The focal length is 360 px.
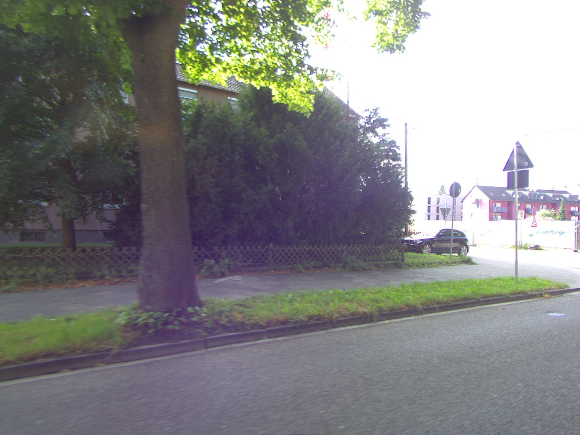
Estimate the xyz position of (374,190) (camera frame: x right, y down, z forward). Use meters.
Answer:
(2.98, -0.92, 12.55)

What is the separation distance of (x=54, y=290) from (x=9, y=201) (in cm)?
373

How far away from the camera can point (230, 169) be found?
43.5ft

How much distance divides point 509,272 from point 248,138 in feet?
29.9

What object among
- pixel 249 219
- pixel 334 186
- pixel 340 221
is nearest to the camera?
pixel 249 219

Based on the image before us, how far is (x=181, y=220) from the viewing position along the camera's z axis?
491cm

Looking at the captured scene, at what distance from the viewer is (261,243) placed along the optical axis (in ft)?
37.6

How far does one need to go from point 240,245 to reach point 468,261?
339 inches

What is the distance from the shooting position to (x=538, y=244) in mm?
25093

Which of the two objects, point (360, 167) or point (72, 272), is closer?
point (72, 272)

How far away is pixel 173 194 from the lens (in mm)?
4782

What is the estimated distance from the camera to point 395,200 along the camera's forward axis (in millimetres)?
12898

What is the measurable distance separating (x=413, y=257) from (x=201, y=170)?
26.8 feet

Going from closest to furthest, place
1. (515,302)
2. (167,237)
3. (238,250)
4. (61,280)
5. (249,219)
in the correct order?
1. (167,237)
2. (515,302)
3. (61,280)
4. (238,250)
5. (249,219)

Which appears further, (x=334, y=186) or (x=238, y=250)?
(x=334, y=186)

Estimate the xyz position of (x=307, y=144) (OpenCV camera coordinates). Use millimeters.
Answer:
(622, -2429, 12429)

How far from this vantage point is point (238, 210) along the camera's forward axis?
10.8 meters

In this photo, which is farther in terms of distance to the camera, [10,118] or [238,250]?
[10,118]

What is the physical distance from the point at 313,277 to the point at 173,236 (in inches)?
190

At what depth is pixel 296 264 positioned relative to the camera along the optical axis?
10.2 meters

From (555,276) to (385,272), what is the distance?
16.6 feet

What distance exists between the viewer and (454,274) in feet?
32.7

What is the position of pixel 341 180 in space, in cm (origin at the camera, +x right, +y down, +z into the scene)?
(160, -110, 1111)
